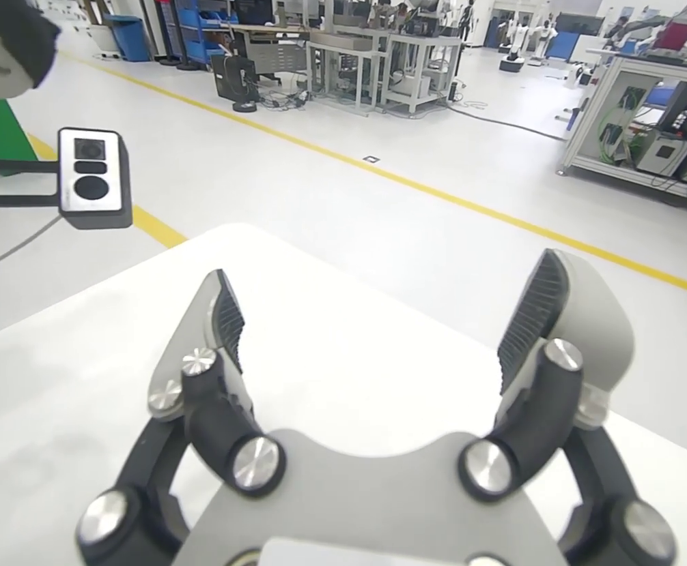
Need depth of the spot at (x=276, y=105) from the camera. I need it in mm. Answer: 3358 mm.
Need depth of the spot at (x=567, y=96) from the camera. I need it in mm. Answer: 4829 mm.
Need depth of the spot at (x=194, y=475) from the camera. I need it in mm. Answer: 335 mm.
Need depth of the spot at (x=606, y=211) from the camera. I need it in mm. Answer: 2040 mm.
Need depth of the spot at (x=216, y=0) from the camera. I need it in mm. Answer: 3849 mm.
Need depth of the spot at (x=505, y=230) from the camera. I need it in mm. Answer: 1843 mm.
